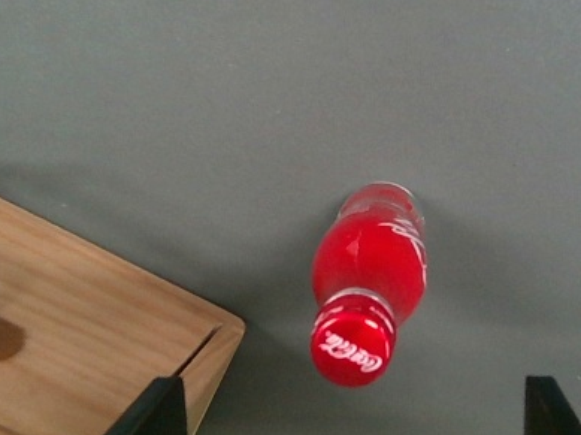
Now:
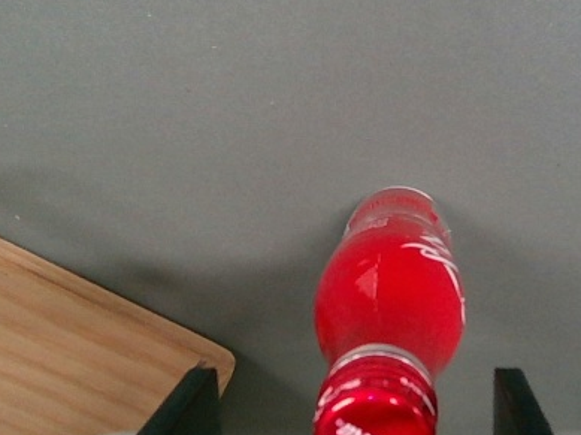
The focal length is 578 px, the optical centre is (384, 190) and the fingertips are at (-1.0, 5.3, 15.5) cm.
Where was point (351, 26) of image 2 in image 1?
[345, 49]
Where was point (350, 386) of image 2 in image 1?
[335, 311]
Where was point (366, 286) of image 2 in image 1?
[350, 252]
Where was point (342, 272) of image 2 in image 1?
[333, 245]
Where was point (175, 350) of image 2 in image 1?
[196, 315]
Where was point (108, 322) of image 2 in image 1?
[140, 291]
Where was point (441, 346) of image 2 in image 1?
[405, 298]
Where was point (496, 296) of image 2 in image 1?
[465, 274]
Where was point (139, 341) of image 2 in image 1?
[167, 307]
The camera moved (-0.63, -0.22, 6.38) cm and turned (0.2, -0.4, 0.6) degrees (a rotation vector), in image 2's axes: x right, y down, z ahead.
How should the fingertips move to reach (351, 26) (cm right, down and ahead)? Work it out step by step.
In image 1: (345, 49)
Lens distortion: small
Corrected for the turn = (345, 49) rotated by (-0.2, 0.4, -0.6) degrees = (348, 52)
Shift in y = 52 − 26 = 26 px
Pixels from centre = 52 − 190 = -138 px
Depth = (focal length × move down − pixels from centre × move ahead) / shift = (578 × (-0.22) − (-138) × 6.38) / 26 = (-127.16 − (-880.44)) / 26 = 753.28 / 26 = 29.0 cm
Right of the camera = (x − centre x) × depth / focal length = (351 − 384) × 29.0 / 578 = -1.7 cm
Down from the camera = (y − centre y) × depth / focal length = (26 − 190) × 29.0 / 578 = -8.2 cm
From the fingertips = (right, down, depth) − fingertips = (-1.7, -8.2, 29.0) − (-1.0, 5.3, 15.5) = (-0.7, -13.5, 13.5) cm
If I closed now, would that point be between the fingertips? no
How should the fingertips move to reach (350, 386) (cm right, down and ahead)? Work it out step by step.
In image 1: (335, 311)
Lens distortion: small
Corrected for the turn = (335, 311) rotated by (-0.2, 0.4, -0.6) degrees = (340, 314)
Shift in y = 314 − 386 = -72 px
Pixels from centre = 314 − 190 = 124 px
Depth = (focal length × move down − pixels from centre × move ahead) / shift = (578 × (-0.22) − 124 × 6.38) / (-72) = (-127.16 − 791.12) / (-72) = -918.28 / (-72) = 12.8 cm
Right of the camera = (x − centre x) × depth / focal length = (350 − 384) × 12.8 / 578 = -0.8 cm
Down from the camera = (y − centre y) × depth / focal length = (386 − 190) × 12.8 / 578 = 4.3 cm
From the fingertips = (right, down, depth) − fingertips = (-0.8, 4.3, 12.8) − (-1.0, 5.3, 15.5) = (0.2, -1.0, -2.7) cm
If I closed now, would that point be between the fingertips? maybe
